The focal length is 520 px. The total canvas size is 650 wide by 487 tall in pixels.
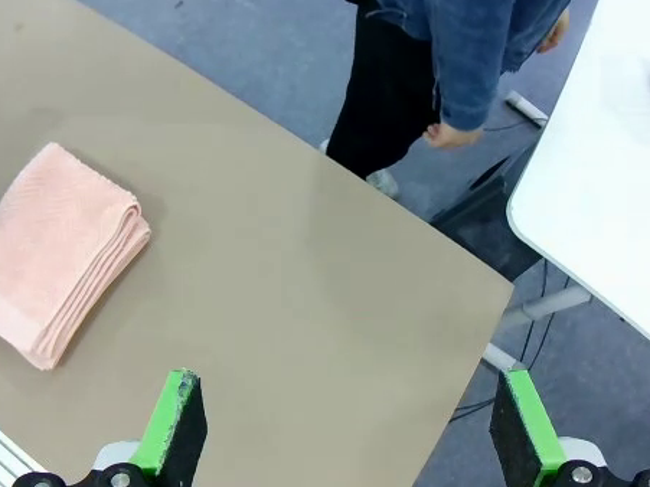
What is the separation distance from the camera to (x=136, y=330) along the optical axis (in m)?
0.656

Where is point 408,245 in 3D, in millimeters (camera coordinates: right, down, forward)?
(123, 3, 764)

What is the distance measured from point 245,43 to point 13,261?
4.907 feet

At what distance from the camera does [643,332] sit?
2.690ft

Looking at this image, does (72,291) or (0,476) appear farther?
(0,476)

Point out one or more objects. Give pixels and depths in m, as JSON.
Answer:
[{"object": "towel", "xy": [45, 254], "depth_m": 0.609}]

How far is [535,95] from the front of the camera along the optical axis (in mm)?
2098

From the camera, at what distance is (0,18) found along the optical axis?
2.481ft

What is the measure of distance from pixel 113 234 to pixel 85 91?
0.276 m

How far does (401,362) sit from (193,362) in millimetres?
284

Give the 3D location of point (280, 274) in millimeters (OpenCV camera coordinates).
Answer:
(-61, 43, 716)

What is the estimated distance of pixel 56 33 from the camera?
765mm

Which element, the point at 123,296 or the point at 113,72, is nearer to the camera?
the point at 123,296

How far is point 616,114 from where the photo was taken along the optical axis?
0.954m

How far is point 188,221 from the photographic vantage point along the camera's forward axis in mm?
714

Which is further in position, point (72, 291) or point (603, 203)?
point (603, 203)

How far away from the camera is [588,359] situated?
1.731 meters

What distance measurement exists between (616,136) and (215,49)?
144.0 cm
